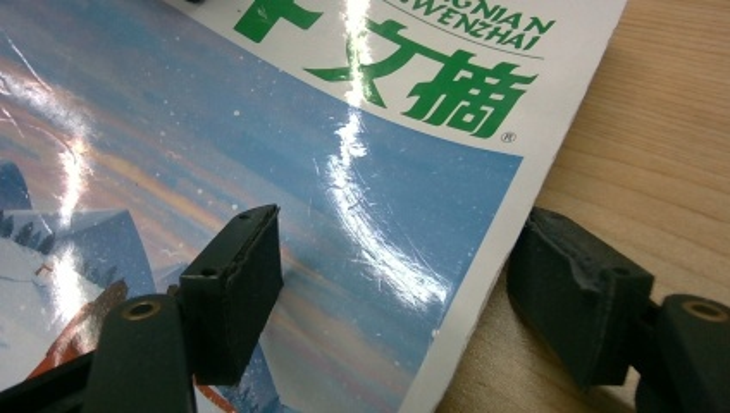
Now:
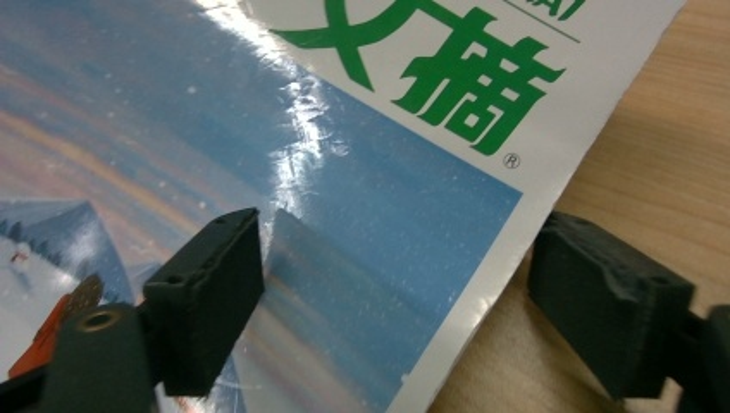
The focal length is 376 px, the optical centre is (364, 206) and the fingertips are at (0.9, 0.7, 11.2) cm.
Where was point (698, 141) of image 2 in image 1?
[646, 99]
